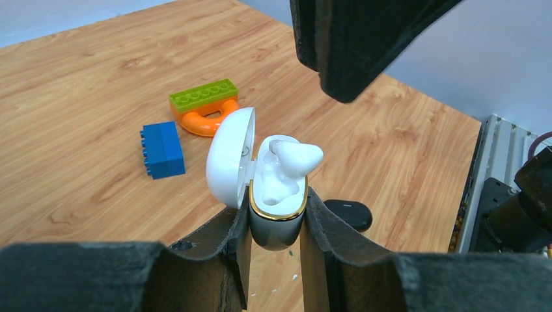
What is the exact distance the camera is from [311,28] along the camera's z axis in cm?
8.9

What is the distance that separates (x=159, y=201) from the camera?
32.2cm

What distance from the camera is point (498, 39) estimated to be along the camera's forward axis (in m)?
0.50

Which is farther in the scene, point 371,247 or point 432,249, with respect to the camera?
point 432,249

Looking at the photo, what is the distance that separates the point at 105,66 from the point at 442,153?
0.58 metres

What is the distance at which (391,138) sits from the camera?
0.47 m

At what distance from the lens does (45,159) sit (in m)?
0.33

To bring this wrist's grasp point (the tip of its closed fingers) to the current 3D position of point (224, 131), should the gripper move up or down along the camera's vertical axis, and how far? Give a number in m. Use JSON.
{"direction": "up", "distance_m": 0.028}

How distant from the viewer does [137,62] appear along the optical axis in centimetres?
48.0

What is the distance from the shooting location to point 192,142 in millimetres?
386

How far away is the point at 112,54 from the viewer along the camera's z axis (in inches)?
18.98

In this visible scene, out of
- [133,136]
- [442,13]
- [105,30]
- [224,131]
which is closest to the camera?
[442,13]

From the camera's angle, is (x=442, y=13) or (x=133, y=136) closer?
(x=442, y=13)

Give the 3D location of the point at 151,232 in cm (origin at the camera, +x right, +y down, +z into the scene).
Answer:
(-13.7, 7.8, 29.7)

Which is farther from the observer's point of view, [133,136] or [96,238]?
[133,136]

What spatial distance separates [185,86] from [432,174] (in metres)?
0.42

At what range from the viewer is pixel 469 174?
0.46 metres

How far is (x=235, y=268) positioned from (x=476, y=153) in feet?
1.84

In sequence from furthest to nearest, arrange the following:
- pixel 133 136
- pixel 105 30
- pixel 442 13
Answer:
pixel 105 30, pixel 133 136, pixel 442 13

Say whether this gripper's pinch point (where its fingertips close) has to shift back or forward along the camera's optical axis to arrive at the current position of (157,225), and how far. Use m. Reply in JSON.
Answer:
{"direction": "forward", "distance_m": 0.154}

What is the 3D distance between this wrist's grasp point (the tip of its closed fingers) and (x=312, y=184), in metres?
0.23

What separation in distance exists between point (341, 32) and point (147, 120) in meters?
0.39

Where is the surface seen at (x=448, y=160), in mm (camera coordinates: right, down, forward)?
(274, 2, 459)

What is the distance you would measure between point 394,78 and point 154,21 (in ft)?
1.70

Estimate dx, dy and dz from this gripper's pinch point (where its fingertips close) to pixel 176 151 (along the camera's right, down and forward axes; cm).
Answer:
(-12.3, -2.6, 18.3)

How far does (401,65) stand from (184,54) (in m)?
0.46

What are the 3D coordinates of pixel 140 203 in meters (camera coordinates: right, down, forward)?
(-0.159, 0.050, 0.316)
